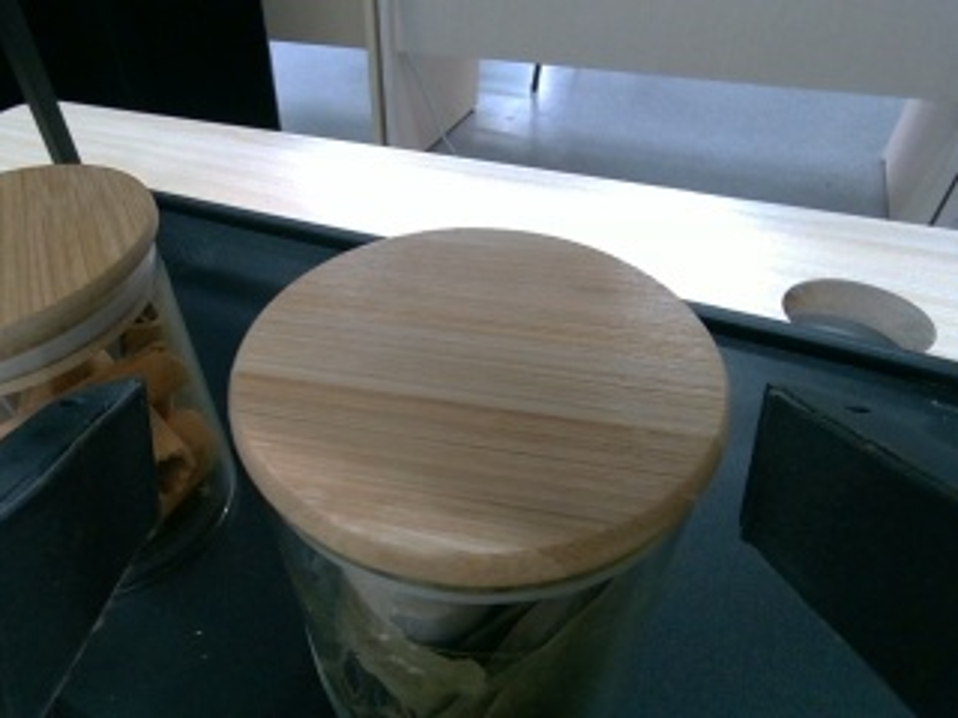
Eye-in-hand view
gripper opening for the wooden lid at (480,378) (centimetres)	6.0
